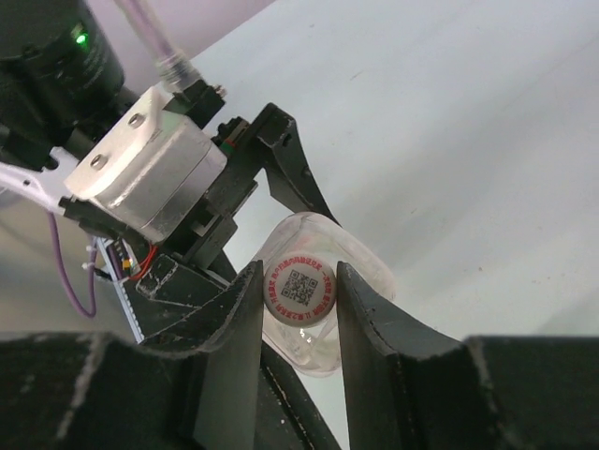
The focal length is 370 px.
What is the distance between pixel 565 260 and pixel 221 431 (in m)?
0.46

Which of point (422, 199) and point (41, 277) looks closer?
point (422, 199)

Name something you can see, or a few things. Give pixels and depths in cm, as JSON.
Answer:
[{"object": "white cap", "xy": [299, 289], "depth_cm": 14.2}]

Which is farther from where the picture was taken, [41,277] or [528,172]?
[41,277]

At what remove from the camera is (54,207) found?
0.40 meters

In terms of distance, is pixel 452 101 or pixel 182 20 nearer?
pixel 452 101

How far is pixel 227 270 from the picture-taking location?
501 mm

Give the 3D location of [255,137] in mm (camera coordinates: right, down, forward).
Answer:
(-25, -47, 191)

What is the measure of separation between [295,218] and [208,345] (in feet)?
0.48

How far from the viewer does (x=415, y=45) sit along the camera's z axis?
556 mm

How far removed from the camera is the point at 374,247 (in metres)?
0.46

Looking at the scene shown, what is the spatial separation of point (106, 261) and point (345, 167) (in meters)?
0.38

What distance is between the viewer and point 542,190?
0.44m

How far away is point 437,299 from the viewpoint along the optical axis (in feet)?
1.39

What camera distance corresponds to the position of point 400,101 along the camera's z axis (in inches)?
20.74

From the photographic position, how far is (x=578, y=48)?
49.3 cm

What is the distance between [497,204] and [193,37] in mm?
600

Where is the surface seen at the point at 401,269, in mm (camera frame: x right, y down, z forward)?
(119, 51, 445)
